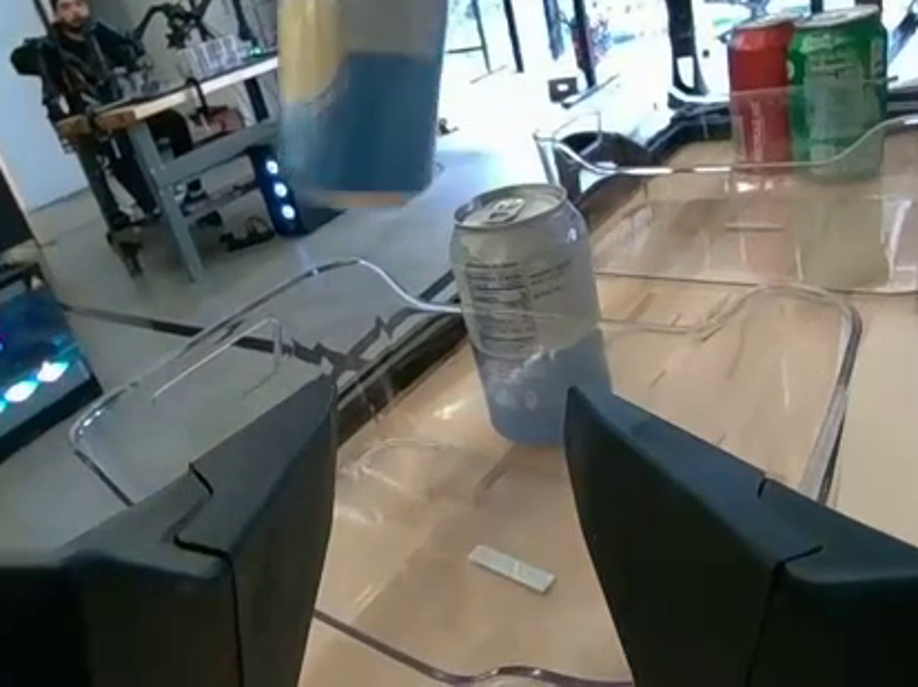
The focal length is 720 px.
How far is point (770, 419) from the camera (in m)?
0.34
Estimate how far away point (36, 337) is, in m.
2.73
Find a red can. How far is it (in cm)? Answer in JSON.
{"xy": [761, 40], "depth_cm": 58.3}
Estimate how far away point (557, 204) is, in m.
0.33
